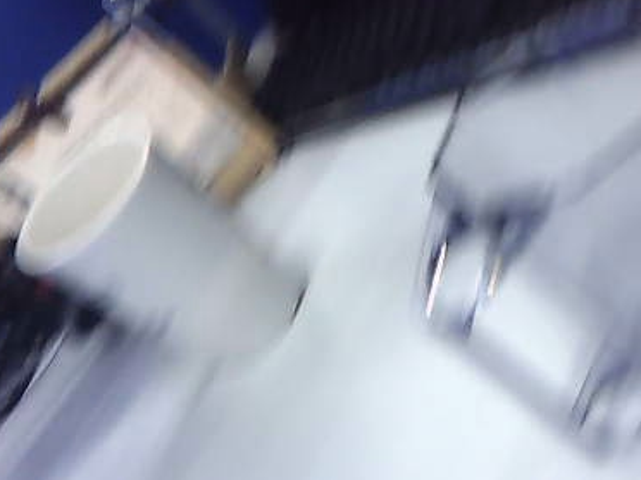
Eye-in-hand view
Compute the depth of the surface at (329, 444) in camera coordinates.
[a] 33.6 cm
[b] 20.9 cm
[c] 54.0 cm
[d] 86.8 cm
[a]
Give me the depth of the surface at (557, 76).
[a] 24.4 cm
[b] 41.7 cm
[b]
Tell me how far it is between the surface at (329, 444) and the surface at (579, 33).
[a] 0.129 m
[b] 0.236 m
[b]
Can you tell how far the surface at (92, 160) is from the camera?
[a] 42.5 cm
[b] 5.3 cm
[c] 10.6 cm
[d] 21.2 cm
[a]
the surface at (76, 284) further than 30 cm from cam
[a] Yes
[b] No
[a]
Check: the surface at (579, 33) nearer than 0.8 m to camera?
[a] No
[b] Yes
[b]
